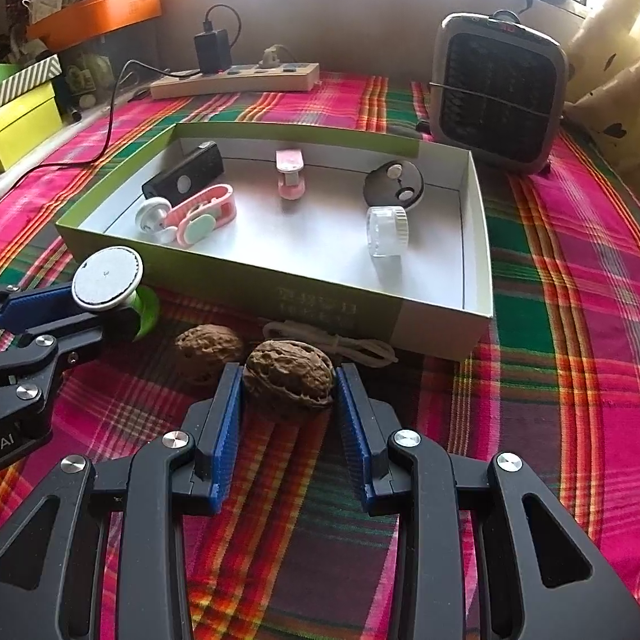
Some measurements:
1. Starting your eye at the white lid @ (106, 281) in the image and moving it to the power strip, does your gaze move right or left?
right
2. If an ultrasonic sensor beside the lens pinged both, which echo would return last: the power strip or the walnut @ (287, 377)?
the power strip
3. At a constant speed, which of the power strip or the white lid would the camera reach later if heading straight for it?
the power strip
4. Turned a quarter turn clockwise, would the power strip sit above the white lid in the picture?
no
5. Sliding a ruler held flat across the picture from its top edge downward, which of the power strip or the walnut does the ruler reach first?
the power strip
